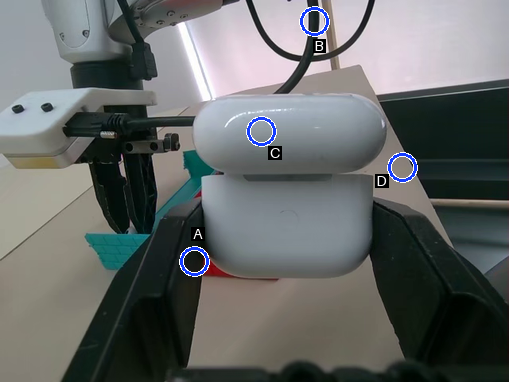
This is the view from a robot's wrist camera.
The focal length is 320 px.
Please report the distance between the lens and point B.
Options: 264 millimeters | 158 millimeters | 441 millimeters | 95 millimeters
158 millimeters
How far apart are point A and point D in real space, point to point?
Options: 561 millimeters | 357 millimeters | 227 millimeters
227 millimeters
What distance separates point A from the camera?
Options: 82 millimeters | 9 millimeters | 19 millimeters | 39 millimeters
82 millimeters
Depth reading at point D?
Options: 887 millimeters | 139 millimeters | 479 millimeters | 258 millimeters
258 millimeters
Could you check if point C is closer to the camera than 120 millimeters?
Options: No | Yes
Yes
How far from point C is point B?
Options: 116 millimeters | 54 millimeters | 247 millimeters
116 millimeters
